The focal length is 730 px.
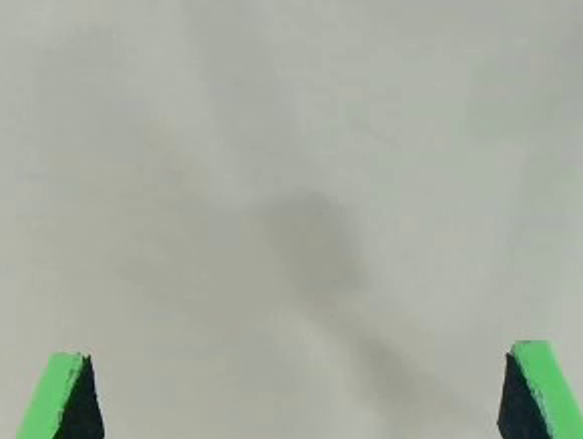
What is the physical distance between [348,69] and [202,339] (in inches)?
4.04

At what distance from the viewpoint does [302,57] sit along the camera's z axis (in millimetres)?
235

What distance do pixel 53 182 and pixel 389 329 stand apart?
124 mm

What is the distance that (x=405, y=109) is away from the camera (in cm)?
23.7

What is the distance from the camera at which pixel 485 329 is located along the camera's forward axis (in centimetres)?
24.6

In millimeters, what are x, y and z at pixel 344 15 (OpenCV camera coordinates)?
(18, -67, 233)

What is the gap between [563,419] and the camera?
0.365 ft

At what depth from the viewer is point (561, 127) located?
0.239 m

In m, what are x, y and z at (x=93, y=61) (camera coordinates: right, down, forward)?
(-0.066, -0.052, 0.233)

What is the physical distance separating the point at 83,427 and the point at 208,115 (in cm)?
13.0

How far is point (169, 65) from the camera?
0.234 metres

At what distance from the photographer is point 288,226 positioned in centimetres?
24.0

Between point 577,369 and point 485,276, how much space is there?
0.052 meters

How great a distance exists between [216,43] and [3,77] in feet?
0.246

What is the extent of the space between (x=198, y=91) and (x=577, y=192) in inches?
5.31

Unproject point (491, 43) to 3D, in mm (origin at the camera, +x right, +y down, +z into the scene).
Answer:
(68, -59, 235)

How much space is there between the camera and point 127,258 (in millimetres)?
241

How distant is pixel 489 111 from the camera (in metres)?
0.238
